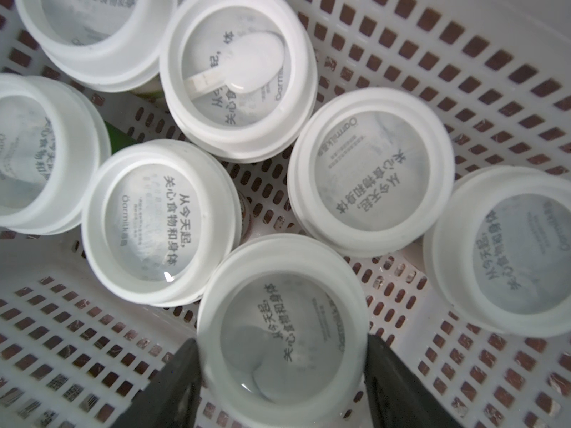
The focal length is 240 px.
If x-coordinates increased from the right edge toward the left edge, would the yogurt cup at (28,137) have a lower x-coordinate than the white lid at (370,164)?
no
To place a cup beside the yogurt cup on the side away from the white lid, should it go right or left of the yogurt cup in the image?
left
